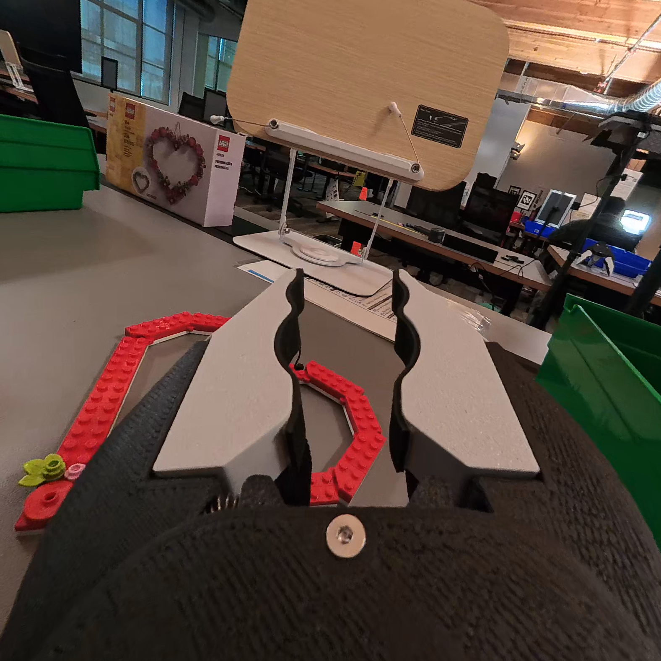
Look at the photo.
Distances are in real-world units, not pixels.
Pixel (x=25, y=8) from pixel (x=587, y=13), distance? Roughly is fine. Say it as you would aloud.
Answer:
Seven hundred one centimetres.
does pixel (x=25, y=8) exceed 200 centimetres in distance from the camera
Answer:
Yes.
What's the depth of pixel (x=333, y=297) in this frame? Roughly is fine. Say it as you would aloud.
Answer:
Forty-one centimetres.
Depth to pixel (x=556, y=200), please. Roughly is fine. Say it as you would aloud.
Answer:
Two hundred eighty-six centimetres.
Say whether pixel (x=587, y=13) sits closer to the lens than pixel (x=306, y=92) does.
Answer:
No.
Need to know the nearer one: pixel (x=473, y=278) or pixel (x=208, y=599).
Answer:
Pixel (x=208, y=599).
